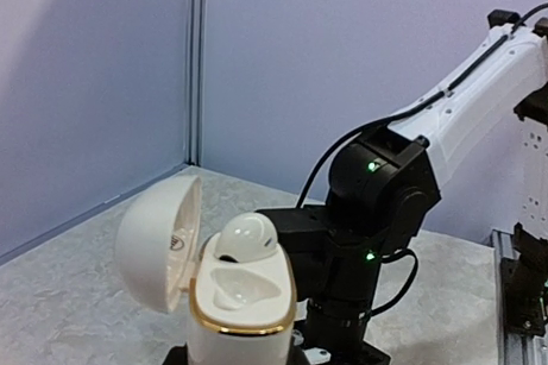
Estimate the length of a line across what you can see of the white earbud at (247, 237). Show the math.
Physical size ~ 1.4 cm
Edge pixels: (219, 237), (276, 237)
Apparent size = 276 - 219 = 57 px
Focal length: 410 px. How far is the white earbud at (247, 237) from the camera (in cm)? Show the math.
Depth = focal length * physical size / apparent size = 410 * 1.4 / 57 = 10.1 cm
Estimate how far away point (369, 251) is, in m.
0.291
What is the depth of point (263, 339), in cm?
7.0
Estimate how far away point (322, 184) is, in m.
0.884
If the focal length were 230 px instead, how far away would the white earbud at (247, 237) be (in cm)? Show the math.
Depth = focal length * physical size / apparent size = 230 * 1.4 / 57 = 5.6 cm
